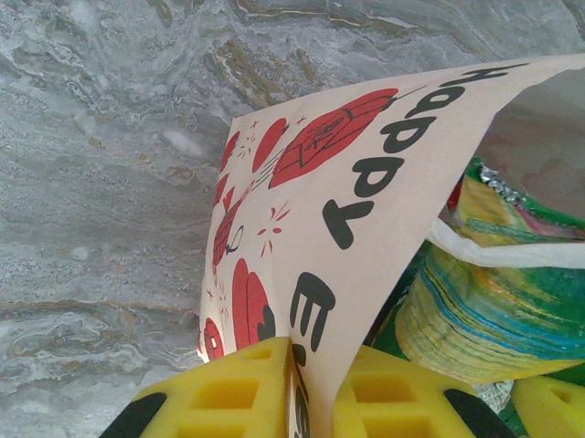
> What's the offset between my fingertips and the paper bag at x=338, y=178, per axis of my own frame? Measure in cm. A rough figure will do. Answer in a sentence.
Measured from the fingertips in the gripper frame, the paper bag at x=338, y=178 lies 1 cm to the right, 4 cm up and 2 cm forward.
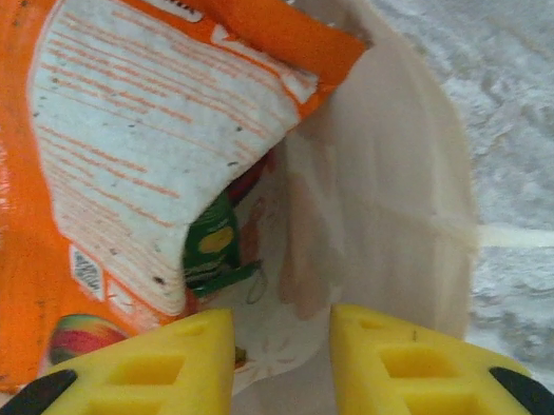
> What's the offset between my fingertips and the orange packet, per axis of my own frame? Measure in cm. A rough figure will do. Answer in a sentence.
Measured from the fingertips in the gripper frame, the orange packet lies 4 cm to the left, 5 cm up and 2 cm forward.
